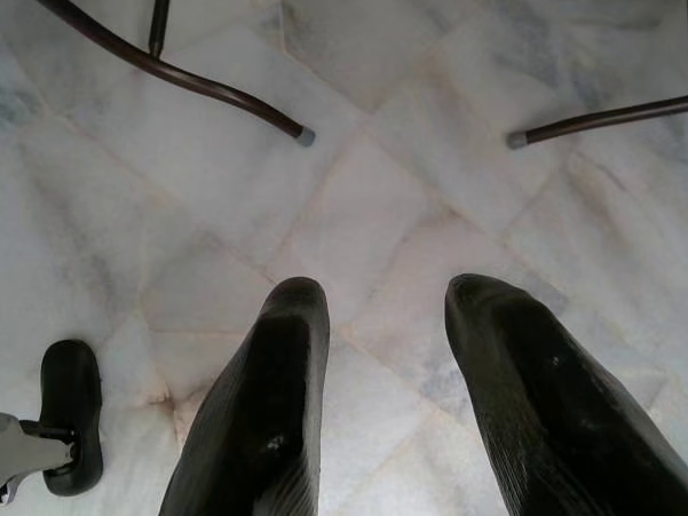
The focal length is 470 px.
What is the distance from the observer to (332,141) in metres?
0.726

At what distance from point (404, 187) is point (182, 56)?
41.1cm

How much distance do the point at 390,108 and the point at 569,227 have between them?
0.343 m

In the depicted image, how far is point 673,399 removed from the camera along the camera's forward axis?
703 mm

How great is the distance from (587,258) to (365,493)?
1.614 ft

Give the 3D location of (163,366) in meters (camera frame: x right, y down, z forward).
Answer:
(-0.254, 0.153, 0.646)

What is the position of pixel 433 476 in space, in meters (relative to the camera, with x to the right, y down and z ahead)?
(0.126, 0.309, 0.652)

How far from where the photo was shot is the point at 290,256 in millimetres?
688

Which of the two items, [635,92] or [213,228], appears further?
[635,92]

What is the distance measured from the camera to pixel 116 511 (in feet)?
2.002

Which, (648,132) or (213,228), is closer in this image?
(213,228)

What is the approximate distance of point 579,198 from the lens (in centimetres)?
75.1

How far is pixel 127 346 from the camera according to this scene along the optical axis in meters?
0.647

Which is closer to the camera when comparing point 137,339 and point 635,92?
point 137,339

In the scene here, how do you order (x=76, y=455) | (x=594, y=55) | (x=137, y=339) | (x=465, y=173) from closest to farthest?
(x=76, y=455) < (x=137, y=339) < (x=465, y=173) < (x=594, y=55)

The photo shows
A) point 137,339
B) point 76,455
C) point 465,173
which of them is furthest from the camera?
point 465,173

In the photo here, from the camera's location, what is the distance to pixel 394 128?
2.432ft

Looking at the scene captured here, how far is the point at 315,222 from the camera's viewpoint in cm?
70.0

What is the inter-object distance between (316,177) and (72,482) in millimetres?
526

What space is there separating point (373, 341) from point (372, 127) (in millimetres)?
335

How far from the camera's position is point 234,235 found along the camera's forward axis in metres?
0.686

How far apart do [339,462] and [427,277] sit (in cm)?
29.5

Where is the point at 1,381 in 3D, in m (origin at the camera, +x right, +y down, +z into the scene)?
(-0.469, 0.169, 0.626)
